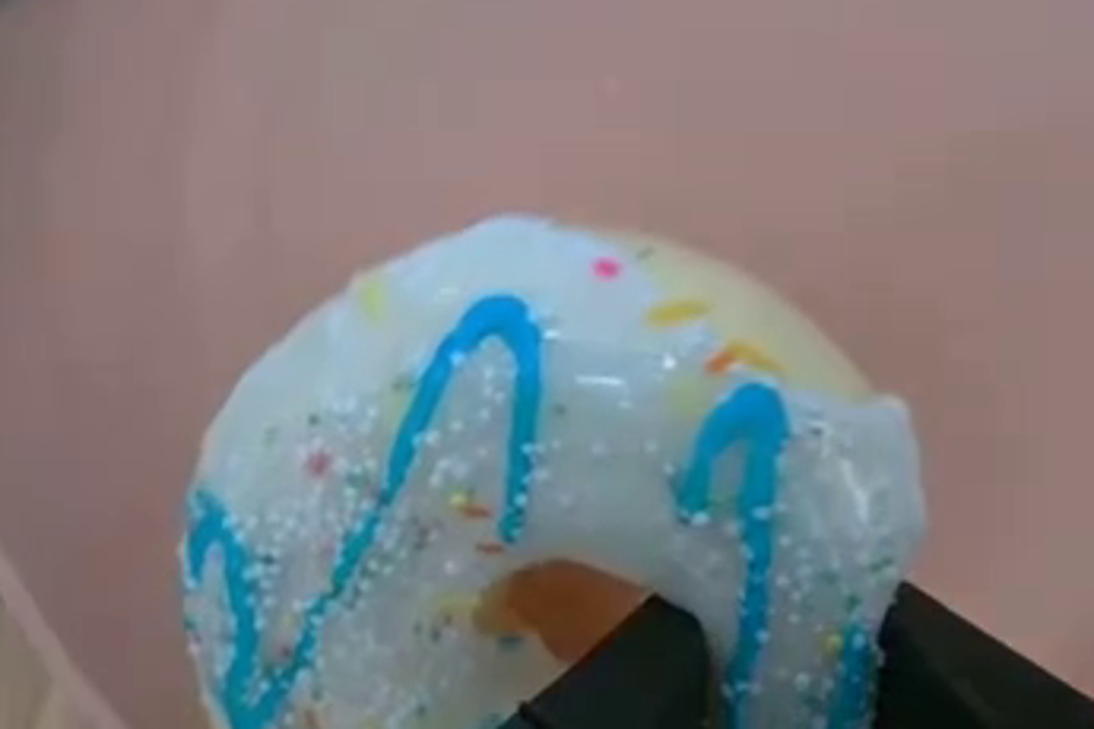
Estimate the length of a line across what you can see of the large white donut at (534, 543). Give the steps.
Real span ~ 7.3 cm
Opposite edges: (211, 428), (872, 687)
Span in the image = sqrt((872 - 211)**2 + (687 - 428)**2) = 710 px
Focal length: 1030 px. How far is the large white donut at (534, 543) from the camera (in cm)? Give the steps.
Depth = focal length * real span / span in the image = 1030 * 7.3 / 710 = 10.6 cm
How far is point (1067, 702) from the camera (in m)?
0.077
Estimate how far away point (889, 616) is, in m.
0.096
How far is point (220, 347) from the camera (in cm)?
14.0
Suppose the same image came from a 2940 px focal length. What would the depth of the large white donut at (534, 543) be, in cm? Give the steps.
Depth = focal length * real span / span in the image = 2940 * 7.3 / 710 = 30.2 cm
